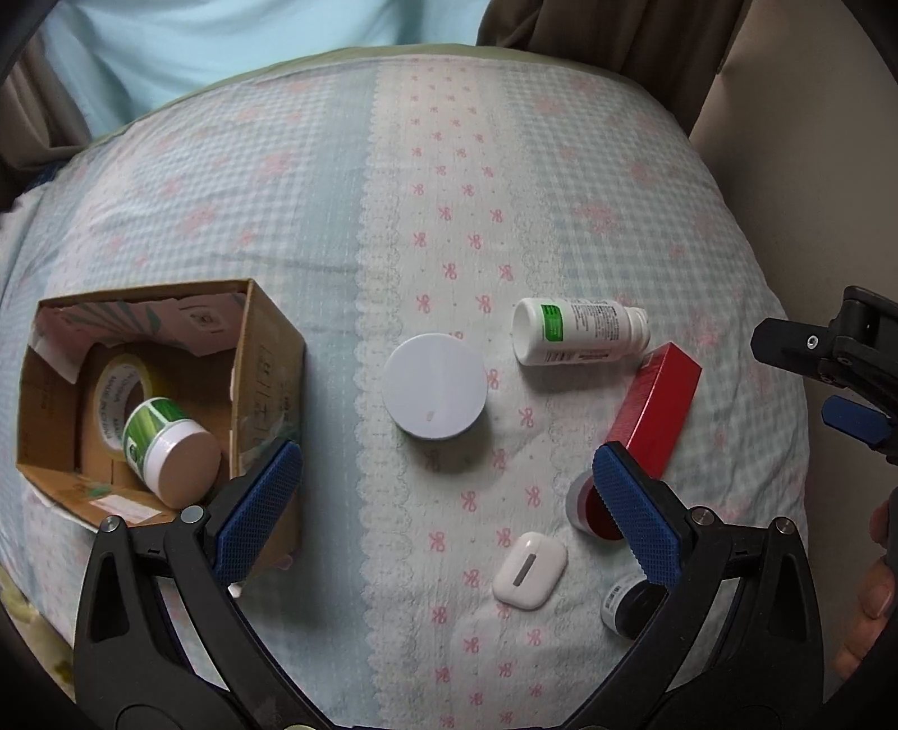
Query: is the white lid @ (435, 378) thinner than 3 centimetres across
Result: No.
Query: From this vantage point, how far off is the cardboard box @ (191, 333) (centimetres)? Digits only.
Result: 21.0
